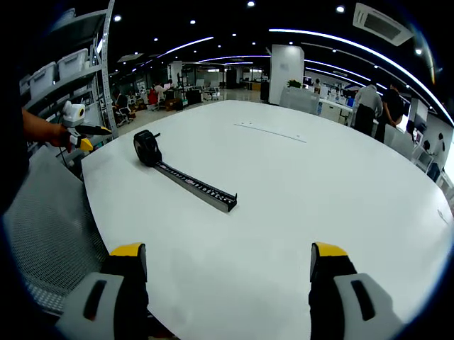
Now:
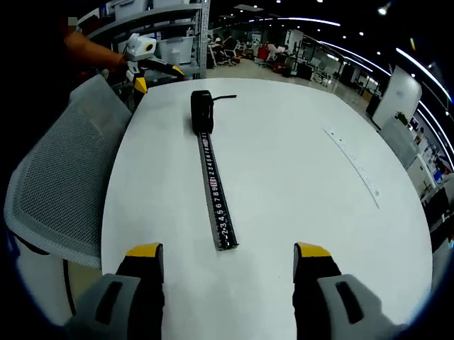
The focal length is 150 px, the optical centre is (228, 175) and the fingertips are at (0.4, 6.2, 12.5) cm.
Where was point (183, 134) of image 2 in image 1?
[141, 171]
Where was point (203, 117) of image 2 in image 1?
[153, 152]
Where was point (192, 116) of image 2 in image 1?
[139, 156]
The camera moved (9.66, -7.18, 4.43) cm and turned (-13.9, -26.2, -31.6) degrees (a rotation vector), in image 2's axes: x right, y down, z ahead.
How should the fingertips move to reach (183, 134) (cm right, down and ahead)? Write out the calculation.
In image 1: (141, 171)
Lens distortion: too large to triangulate
Depth by eye ≈ 31.3 cm
Right of the camera ≈ -10.0 cm
Down from the camera ≈ -8.9 cm
Offset = (right, down, depth) - fingertips = (-10.0, -8.9, 31.3) - (0.4, 6.2, 12.5) = (-10.4, -15.1, 18.8) cm
Between the fingers? no
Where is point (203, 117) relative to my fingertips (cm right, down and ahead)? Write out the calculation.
In image 1: (153, 152)
Lens distortion: too large to triangulate
Depth by eye ≈ 28.6 cm
Right of the camera ≈ -5.0 cm
Down from the camera ≈ -11.6 cm
Offset = (right, down, depth) - fingertips = (-5.0, -11.6, 28.6) - (0.4, 6.2, 12.5) = (-5.4, -17.8, 16.1) cm
Between the fingers? no
